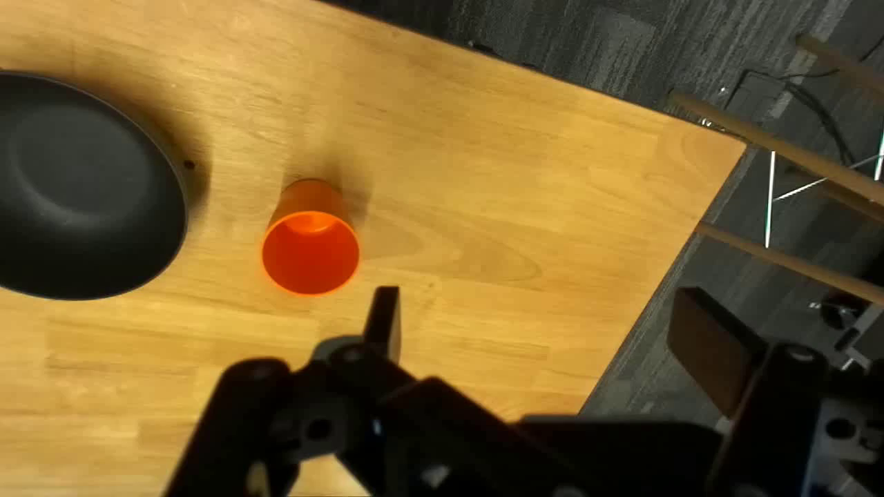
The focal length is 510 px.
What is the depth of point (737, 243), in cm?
131.9
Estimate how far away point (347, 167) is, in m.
0.447
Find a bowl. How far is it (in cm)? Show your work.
Position in the image: (76, 186)
Opposite edges: (94, 96), (94, 299)
Size in pixels = 299 - 96 = 203 px
Physical size: about 15.4 cm
Depth = focal length * physical size / size in pixels = 510 * 15.4 / 203 = 38.7 cm
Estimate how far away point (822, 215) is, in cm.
162.7
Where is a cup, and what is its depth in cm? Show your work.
Position in the image: (311, 252)
Opposite edges: (299, 294), (329, 182)
Size in pixels = sqrt((329 - 299)^2 + (294 - 182)^2) = 116 px
Physical size: about 10.1 cm
Depth = focal length * physical size / size in pixels = 510 * 10.1 / 116 = 44.4 cm
